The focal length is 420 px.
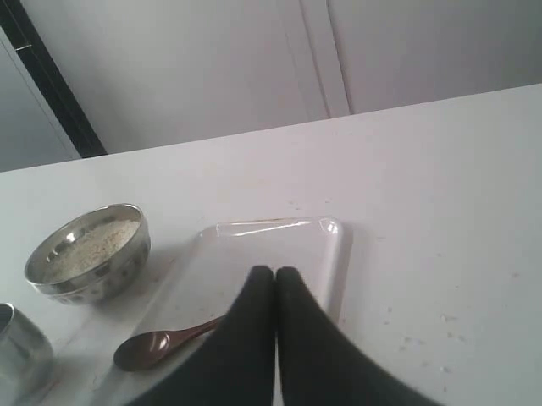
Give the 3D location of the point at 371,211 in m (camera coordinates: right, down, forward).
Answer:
(0.109, 0.029, 0.449)

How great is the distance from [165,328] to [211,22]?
2.683 feet

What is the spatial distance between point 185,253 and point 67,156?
3.900 ft

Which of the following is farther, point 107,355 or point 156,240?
point 156,240

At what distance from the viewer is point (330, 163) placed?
22.36 inches

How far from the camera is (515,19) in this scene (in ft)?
2.77

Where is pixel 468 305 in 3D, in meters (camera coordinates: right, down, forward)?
(0.150, 0.091, 0.317)

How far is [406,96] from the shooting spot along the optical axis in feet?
3.28

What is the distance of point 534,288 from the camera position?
0.31m

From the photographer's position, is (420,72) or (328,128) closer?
(328,128)

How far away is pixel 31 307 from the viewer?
21.06 inches

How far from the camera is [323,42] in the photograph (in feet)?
3.21

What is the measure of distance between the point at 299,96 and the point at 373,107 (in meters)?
0.19

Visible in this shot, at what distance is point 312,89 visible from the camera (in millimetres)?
1059

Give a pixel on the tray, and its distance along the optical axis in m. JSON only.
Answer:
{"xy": [271, 242], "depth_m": 0.469}

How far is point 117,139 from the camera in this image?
1360 mm

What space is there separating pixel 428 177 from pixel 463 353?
8.76 inches

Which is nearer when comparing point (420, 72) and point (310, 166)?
point (310, 166)
